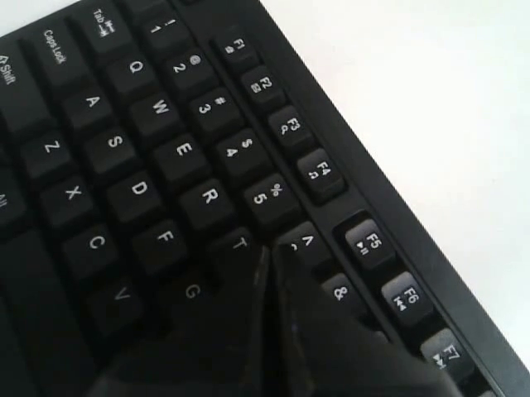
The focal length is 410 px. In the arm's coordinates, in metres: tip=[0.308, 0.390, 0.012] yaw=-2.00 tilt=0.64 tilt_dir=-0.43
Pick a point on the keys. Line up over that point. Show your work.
Keys: at (137, 189)
Spot straight below the gripper: (269, 296)
Error right in the image ≈ -0.044 m
Error up in the image ≈ 0.034 m
Image right, in the arm's axes = (cos(yaw), sin(yaw)) = (cos(-2.00), sin(-2.00)) = (-0.416, -0.909)
Image up, in the arm's axes = (-sin(yaw), cos(yaw)) = (0.909, -0.416)
Move = error right × image right + error up × image up = -0.044 × (-0.416, -0.909) + 0.034 × (0.909, -0.416) = (0.049, 0.026) m
Target = tip + move = (0.308, 0.390) + (0.049, 0.026) = (0.357, 0.416) m
Distance to move = √(0.049² + 0.026²) = 0.055 m
Lined up to begin with (within 0.02 m)? 0.055 ≥ 0.02, so no
